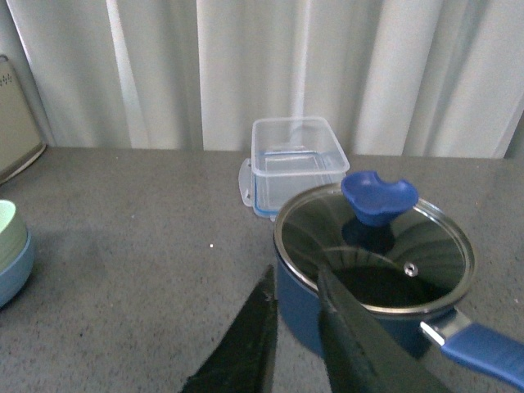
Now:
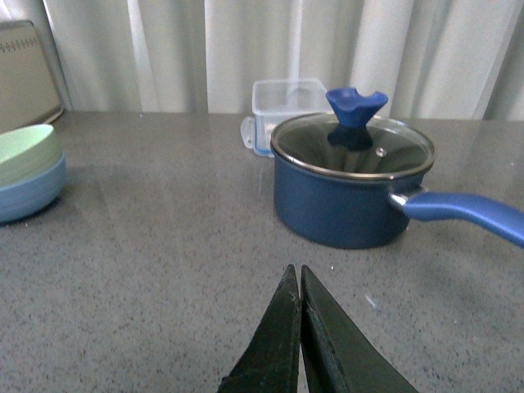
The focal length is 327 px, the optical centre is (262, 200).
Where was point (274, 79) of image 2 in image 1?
[276, 118]
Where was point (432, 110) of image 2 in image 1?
[449, 148]
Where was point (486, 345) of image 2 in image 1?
out of view
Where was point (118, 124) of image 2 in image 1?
[104, 167]
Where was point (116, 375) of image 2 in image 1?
out of view
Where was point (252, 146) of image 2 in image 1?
[251, 204]
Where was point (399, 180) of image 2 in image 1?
[435, 313]
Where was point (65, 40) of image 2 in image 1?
[44, 74]
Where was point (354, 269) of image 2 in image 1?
out of view
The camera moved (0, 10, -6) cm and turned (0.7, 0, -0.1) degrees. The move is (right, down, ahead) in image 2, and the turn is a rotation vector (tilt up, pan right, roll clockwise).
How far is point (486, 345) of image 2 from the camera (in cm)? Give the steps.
Match in image 1: out of view, so can't triangulate
Depth by eye: about 24.5 cm
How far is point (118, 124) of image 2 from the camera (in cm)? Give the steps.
Match in image 1: (104, 167)
Lens distortion: small
With the camera's turn undone = (104, 167) rotated by (-0.7, 0, 0.1) degrees = (104, 171)
Shift in y = 171 - 124 = 47 px
Pixels from centre = 171 - 200 = -29 px
Depth = (focal length * move down - pixels from centre * move ahead) / shift = (327 * 10 - (-29) * (-6)) / 47 = (3270 - 174) / 47 = 3096 / 47 = 65.9 cm
